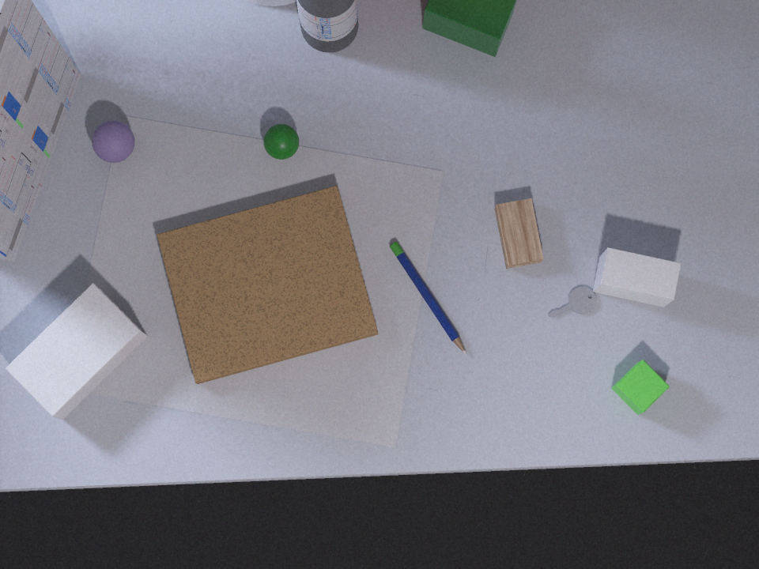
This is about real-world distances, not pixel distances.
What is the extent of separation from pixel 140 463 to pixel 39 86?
1.254 ft

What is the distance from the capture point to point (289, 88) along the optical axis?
163.4 centimetres

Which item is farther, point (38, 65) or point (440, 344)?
point (440, 344)

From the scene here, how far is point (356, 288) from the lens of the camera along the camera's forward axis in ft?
5.189

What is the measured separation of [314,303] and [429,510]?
953mm

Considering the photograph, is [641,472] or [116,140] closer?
[116,140]

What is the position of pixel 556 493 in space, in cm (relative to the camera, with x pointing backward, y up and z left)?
(-246.6, -32.5, -27.4)

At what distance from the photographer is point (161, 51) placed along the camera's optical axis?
5.378 ft

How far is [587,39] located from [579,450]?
424 mm

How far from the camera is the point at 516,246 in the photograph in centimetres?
159.0

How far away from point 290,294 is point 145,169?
0.200 meters

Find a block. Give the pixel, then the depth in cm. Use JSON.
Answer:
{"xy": [519, 233], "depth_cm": 159.1}

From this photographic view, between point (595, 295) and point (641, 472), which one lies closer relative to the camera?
point (595, 295)

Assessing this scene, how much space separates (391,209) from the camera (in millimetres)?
1615

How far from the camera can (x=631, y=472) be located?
8.107 ft

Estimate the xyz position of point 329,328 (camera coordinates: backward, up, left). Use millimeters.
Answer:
(-1576, -44, 50)

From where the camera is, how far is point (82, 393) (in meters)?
1.561

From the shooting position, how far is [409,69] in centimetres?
163.8
